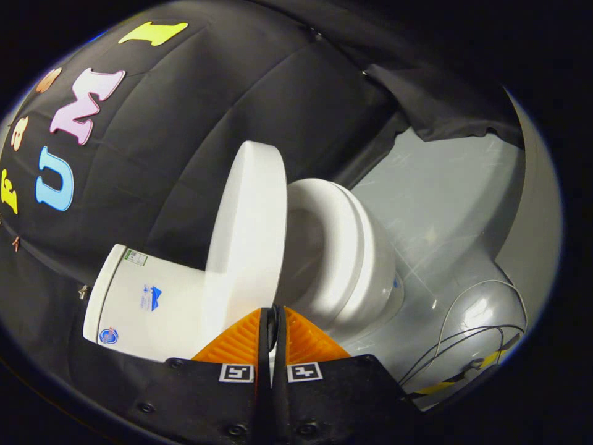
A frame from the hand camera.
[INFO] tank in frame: yes
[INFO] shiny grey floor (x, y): <439, 204>
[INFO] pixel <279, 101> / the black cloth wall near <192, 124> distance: 30 centimetres
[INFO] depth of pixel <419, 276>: 46 centimetres
